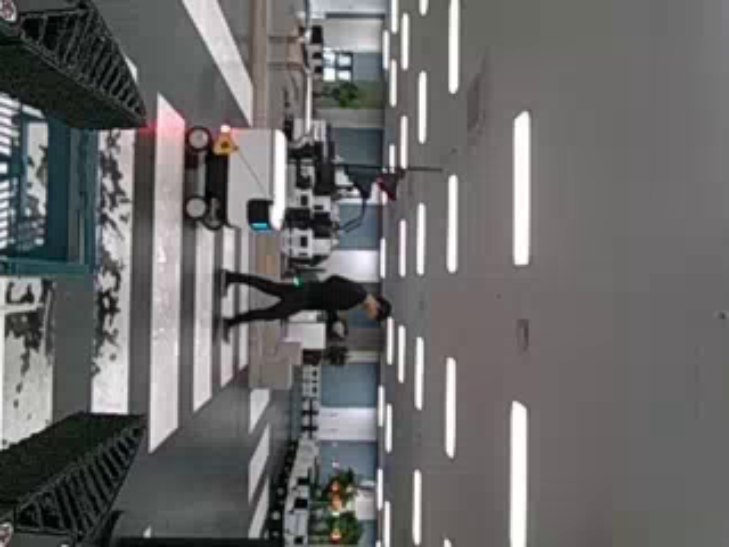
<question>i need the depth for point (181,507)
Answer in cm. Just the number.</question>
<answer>362.6</answer>
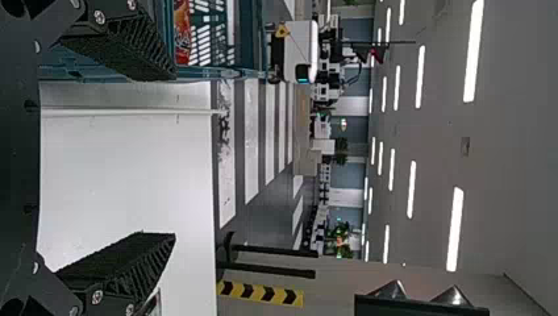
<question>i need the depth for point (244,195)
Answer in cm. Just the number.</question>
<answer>330.7</answer>
